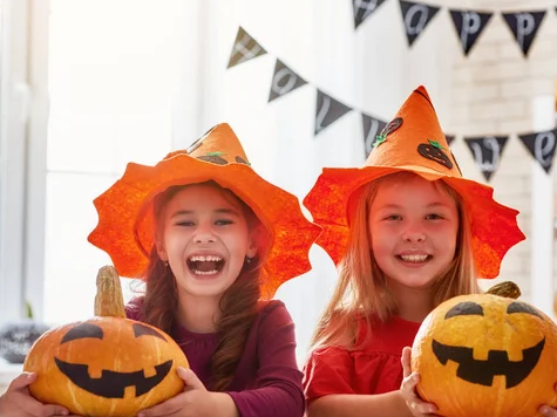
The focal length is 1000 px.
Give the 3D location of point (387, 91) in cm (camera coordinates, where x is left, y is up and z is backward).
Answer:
(-47, 50, -427)

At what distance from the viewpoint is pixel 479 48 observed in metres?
4.56

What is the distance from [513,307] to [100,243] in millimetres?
847

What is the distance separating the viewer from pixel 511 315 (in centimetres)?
128

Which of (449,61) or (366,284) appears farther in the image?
(449,61)

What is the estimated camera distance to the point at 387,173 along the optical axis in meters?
1.93

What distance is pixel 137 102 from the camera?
152 inches

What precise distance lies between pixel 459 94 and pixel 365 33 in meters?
0.63

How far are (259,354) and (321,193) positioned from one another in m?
0.46

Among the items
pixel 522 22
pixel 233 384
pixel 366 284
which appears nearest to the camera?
pixel 233 384

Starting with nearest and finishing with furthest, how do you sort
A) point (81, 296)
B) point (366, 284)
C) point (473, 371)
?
1. point (473, 371)
2. point (366, 284)
3. point (81, 296)

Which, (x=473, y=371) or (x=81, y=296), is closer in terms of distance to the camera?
(x=473, y=371)

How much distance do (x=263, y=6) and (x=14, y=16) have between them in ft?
3.07

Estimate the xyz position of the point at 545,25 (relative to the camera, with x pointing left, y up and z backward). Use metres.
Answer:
(-1.18, 0.81, -4.38)

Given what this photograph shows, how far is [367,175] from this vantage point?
195 centimetres

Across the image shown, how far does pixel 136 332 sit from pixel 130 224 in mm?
535

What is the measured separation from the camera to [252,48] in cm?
308

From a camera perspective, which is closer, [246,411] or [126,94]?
[246,411]

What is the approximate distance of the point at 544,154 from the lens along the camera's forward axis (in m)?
3.54

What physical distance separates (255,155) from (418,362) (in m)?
2.58

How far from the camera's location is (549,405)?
126 centimetres

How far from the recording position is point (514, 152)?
14.5ft

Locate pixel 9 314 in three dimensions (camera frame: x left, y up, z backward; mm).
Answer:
(976, -386, -3641)
